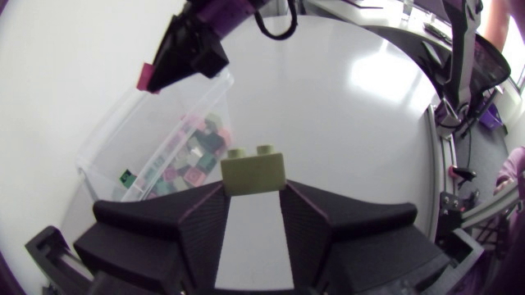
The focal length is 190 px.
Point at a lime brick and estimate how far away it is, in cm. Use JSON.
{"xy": [255, 171], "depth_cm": 9.6}
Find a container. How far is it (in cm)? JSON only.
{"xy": [107, 160], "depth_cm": 26.4}
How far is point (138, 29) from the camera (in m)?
0.450
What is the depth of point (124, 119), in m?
0.285
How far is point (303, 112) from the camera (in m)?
0.434
